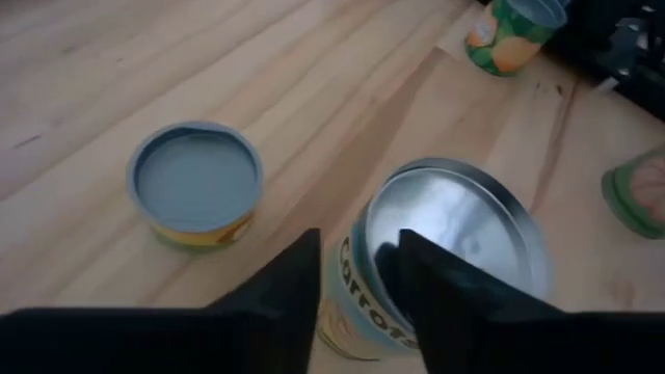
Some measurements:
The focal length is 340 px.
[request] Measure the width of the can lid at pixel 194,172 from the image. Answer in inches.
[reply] 2.4 in
